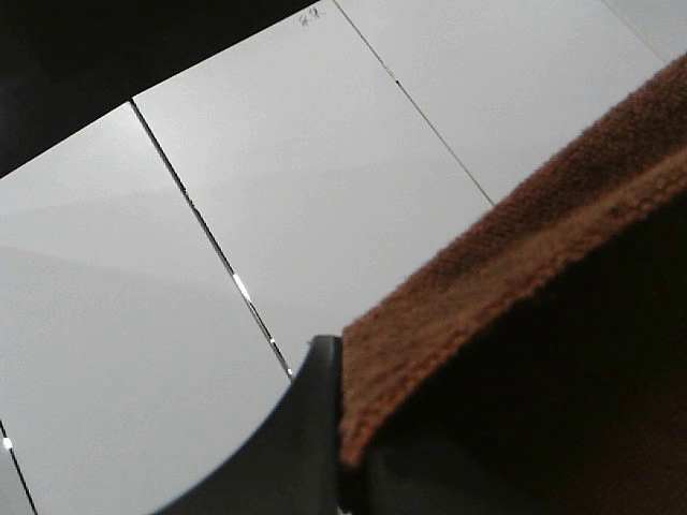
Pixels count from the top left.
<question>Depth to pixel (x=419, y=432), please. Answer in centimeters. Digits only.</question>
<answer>7.8</answer>
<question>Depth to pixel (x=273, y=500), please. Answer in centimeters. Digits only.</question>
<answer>6.0</answer>
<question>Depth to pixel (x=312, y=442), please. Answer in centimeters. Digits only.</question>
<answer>7.5</answer>
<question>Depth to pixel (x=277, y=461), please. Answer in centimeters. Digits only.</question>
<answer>7.0</answer>
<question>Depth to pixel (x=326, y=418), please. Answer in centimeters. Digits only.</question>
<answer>8.2</answer>
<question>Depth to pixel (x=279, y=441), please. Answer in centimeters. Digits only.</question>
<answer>7.6</answer>
